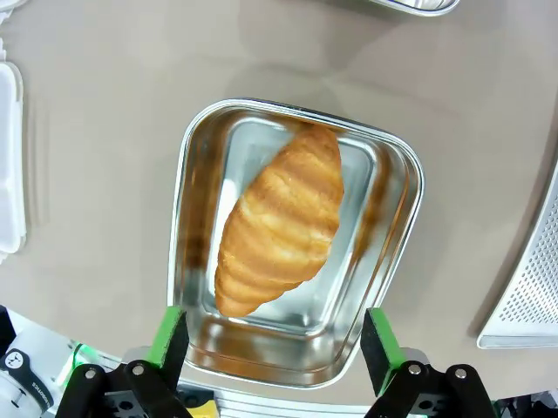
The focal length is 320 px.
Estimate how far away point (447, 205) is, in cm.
21.3
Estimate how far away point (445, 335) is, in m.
0.263
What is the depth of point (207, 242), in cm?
22.4
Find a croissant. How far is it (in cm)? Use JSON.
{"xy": [282, 222], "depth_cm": 17.7}
